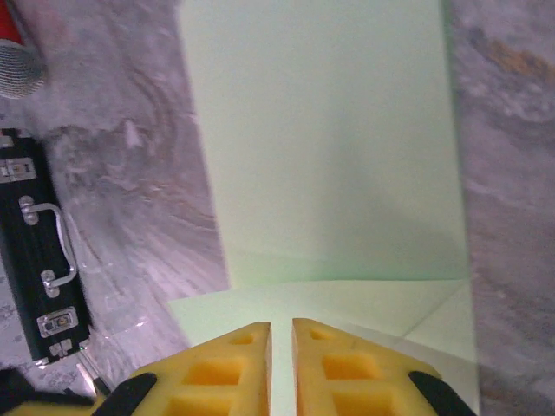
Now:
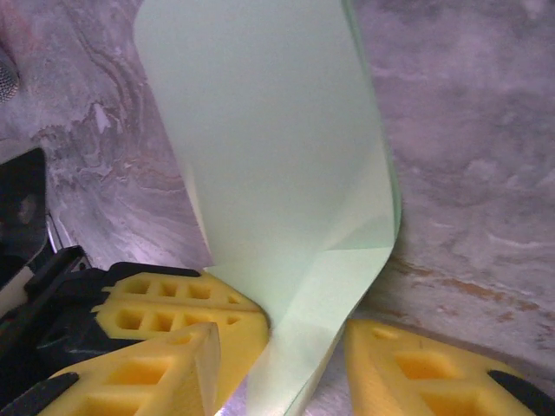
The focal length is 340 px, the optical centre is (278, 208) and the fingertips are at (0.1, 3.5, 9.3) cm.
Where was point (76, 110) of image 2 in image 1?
[105, 120]
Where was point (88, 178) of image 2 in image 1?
[108, 186]
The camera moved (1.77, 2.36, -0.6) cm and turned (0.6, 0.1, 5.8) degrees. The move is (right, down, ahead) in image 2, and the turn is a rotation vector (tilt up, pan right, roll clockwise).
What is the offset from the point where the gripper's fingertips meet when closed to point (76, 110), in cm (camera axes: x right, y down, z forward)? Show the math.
Same point in image 1: (105, 120)
Lens distortion: small
With the camera's turn undone = (105, 120) rotated by (-0.6, -0.1, -5.8) degrees = (97, 142)
Disparity in y = 142 - 110 = 32 px
Pixels from centre = 142 - 208 = -66 px
Depth = (focal length · move down - pixels from centre · move ahead) / disparity = (340 · 2.36 - (-66) · (-0.6)) / 32 = (802.4 - 39.6) / 32 = 762.8 / 32 = 23.8 cm
Right of the camera ≈ -14.3 cm
Down from the camera ≈ -7.0 cm
Offset = (right, down, depth) - fingertips = (-14.3, -7.0, 23.8) - (0.1, 3.5, 9.3) = (-14.4, -10.5, 14.5) cm
Between the fingers? no
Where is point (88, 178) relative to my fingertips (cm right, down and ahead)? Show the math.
Same point in image 1: (108, 186)
Lens distortion: small
With the camera's turn undone = (108, 186) rotated by (-0.6, -0.1, -5.8) degrees = (106, 207)
Disparity in y = 207 - 178 = 29 px
Pixels from centre = 207 - 208 = -1 px
Depth = (focal length · move down - pixels from centre · move ahead) / disparity = (340 · 2.36 - (-1) · (-0.6)) / 29 = (802.4 - 0.6) / 29 = 801.8 / 29 = 27.6 cm
Right of the camera ≈ -15.6 cm
Down from the camera ≈ -2.5 cm
Offset = (right, down, depth) - fingertips = (-15.6, -2.5, 27.6) - (0.1, 3.5, 9.3) = (-15.7, -6.0, 18.3) cm
Between the fingers? no
